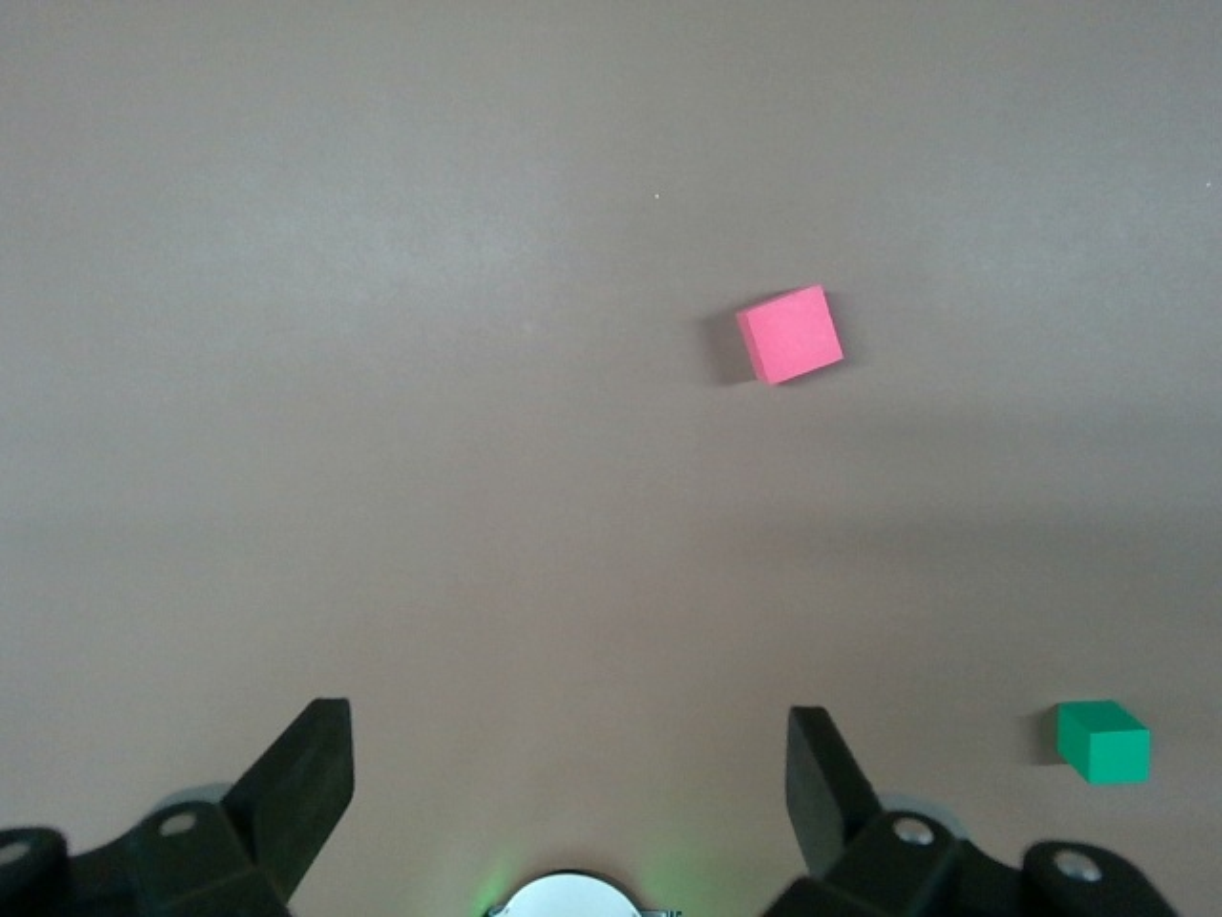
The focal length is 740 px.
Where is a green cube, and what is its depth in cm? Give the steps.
Pixel: (1100, 736)
Edges: (1104, 702), (1104, 782)
Size in pixels = 782 - 702 = 80 px
True size ≈ 6.8 cm
Depth = focal length × true size / size in pixels = 740 × 6.8 / 80 = 62.9 cm
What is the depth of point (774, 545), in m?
0.652
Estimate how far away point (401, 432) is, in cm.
64.6
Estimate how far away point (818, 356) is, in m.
0.560
